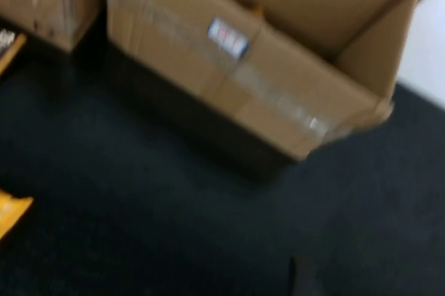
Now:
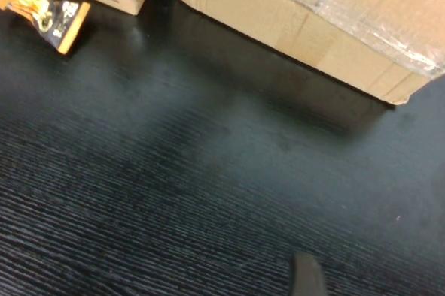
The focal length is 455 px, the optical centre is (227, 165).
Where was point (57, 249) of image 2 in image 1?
out of view
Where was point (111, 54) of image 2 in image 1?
[43, 85]
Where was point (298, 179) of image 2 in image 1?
[207, 217]
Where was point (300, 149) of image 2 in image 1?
[212, 189]
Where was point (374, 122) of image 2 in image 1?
[278, 171]
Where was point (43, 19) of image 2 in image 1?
out of view
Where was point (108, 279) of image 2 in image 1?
out of view
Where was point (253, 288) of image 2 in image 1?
out of view
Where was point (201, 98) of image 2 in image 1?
[126, 134]
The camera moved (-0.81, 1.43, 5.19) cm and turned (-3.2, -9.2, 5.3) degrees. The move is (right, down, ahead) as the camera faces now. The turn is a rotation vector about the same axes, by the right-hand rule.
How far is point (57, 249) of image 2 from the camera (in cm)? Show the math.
In image 1: out of view, so can't triangulate
Estimated depth ≈ 43.9 cm
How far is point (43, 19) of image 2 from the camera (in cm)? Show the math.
In image 1: out of view, so can't triangulate
Estimated depth ≈ 47.6 cm
